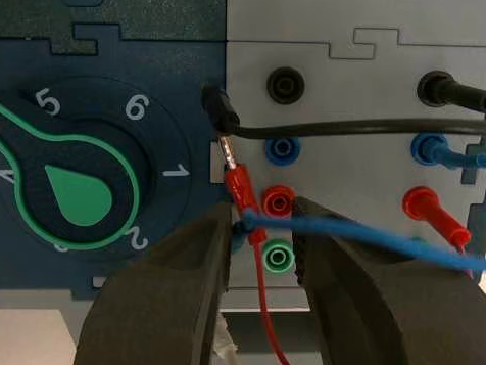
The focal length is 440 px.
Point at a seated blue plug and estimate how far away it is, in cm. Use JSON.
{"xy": [428, 147], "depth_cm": 16.2}
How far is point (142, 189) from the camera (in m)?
0.151
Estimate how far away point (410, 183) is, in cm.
17.0
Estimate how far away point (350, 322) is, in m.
0.106
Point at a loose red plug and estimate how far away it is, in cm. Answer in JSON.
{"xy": [239, 187], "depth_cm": 16.1}
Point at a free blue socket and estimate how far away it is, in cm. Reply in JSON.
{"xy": [281, 149], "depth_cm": 16.4}
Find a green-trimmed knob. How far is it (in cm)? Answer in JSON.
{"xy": [78, 193], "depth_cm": 14.4}
